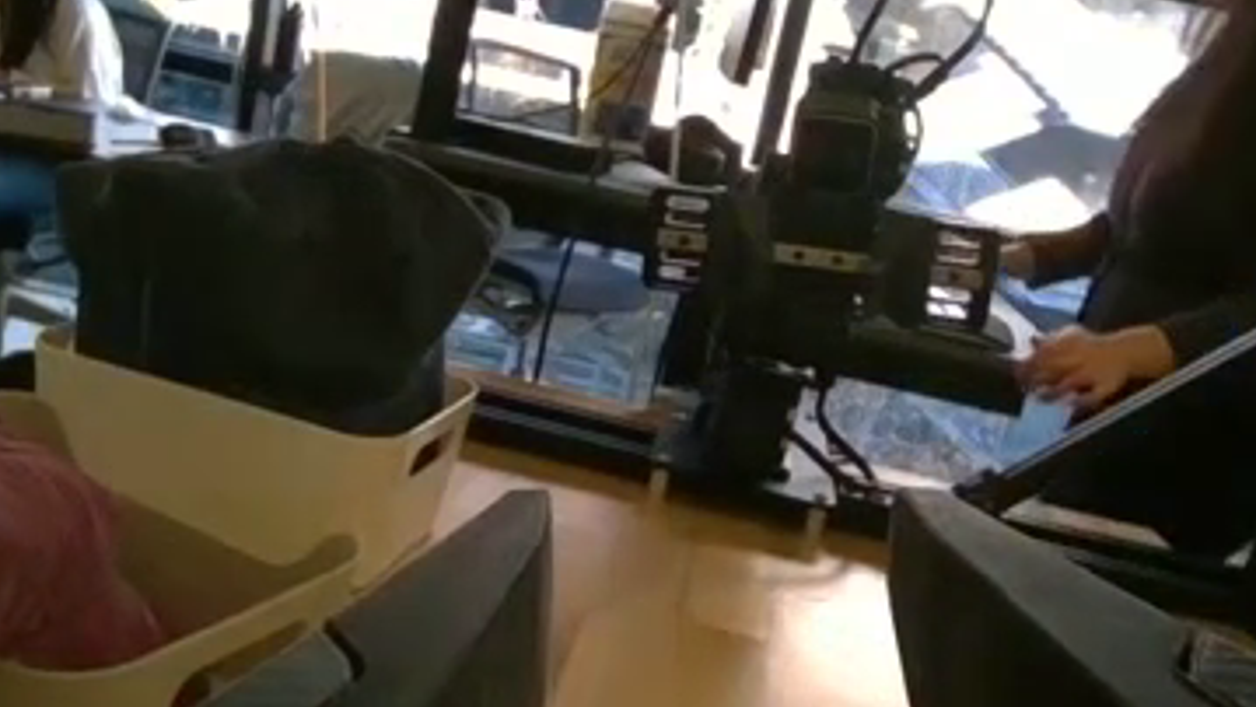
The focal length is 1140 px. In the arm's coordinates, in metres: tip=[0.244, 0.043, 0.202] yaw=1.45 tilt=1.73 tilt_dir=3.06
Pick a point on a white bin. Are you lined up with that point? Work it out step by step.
White bin: at (271, 481)
Spot straight below the gripper: below the image
Gap right in the image ≈ -0.143 m
Gap up in the image ≈ 0.395 m
Image right, in the arm's axes = (cos(yaw), sin(yaw)) = (cos(1.45), sin(1.45)) = (0.121, 0.993)
Image up, in the arm's axes = (-sin(yaw), cos(yaw)) = (-0.993, 0.121)
Move = gap right × image right + gap up × image up = -0.143 × (0.121, 0.993) + 0.395 × (-0.993, 0.121) = (-0.410, -0.094) m
Goal = tip + move = (0.244, 0.043) + (-0.410, -0.094) = (-0.166, -0.051) m
Length of the move = √((-0.410)² + (-0.094)²) = 0.421 m
Lined up (within 0.02 m)? 0.421 ≥ 0.02, so no
